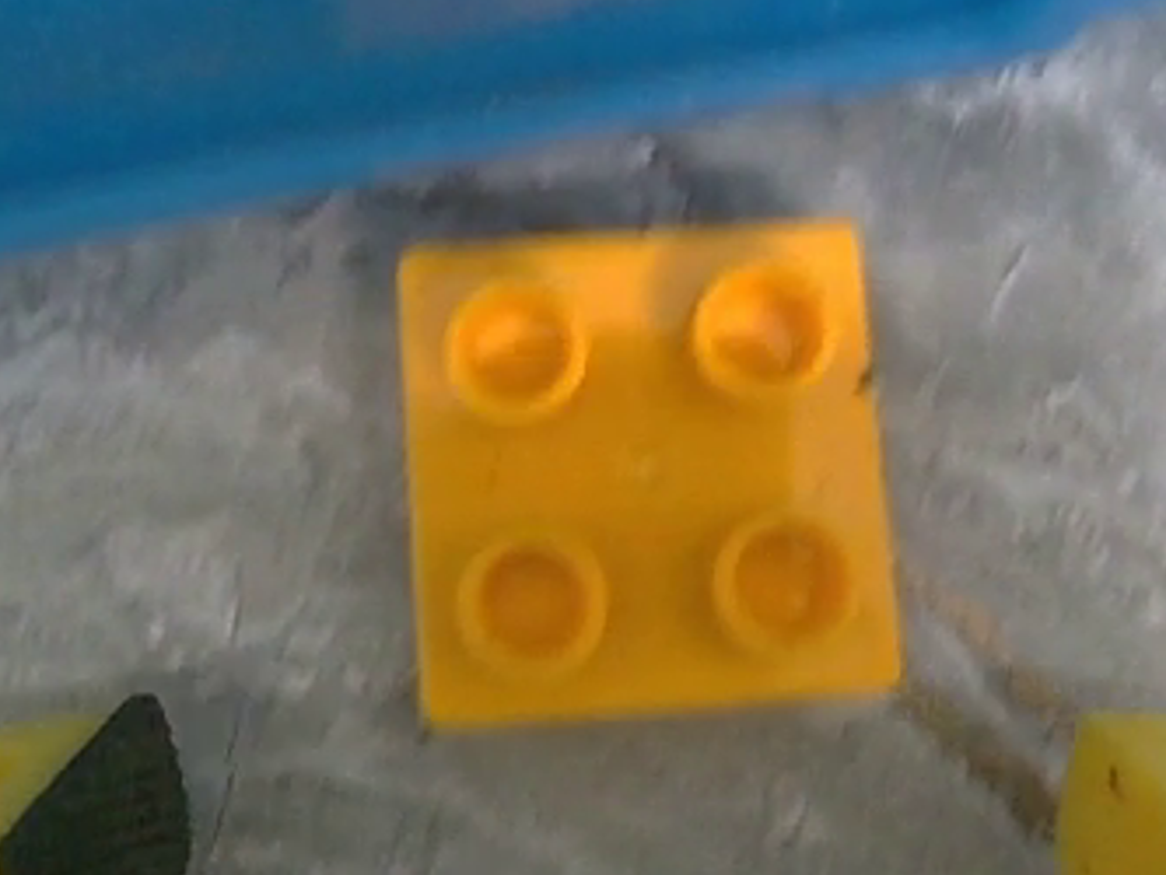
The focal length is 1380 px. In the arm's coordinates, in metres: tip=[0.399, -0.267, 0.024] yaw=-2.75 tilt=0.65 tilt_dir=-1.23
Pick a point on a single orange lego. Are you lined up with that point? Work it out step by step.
Single orange lego: pixel (649, 470)
Going straight down, the gripper lands at: (605, 782)
Offset right in the picture: about 0.003 m
Offset up in the picture: about 0.021 m
Picture right, in the arm's axes = (cos(yaw), sin(yaw)) = (cos(-2.75), sin(-2.75)) = (-0.924, -0.382)
Picture up, in the arm's axes = (-sin(yaw), cos(yaw)) = (0.382, -0.924)
Move = offset right * picture right + offset up * picture up = 0.003 * (-0.924, -0.382) + 0.021 * (0.382, -0.924) = (0.005, -0.021) m
New position = tip + move = (0.399, -0.267) + (0.005, -0.021) = (0.404, -0.288) m
Length of the move = sqrt(0.005^2 + (-0.021)^2) = 0.022 m
Lined up (within 0.02 m)? 0.022 >= 0.02, so no
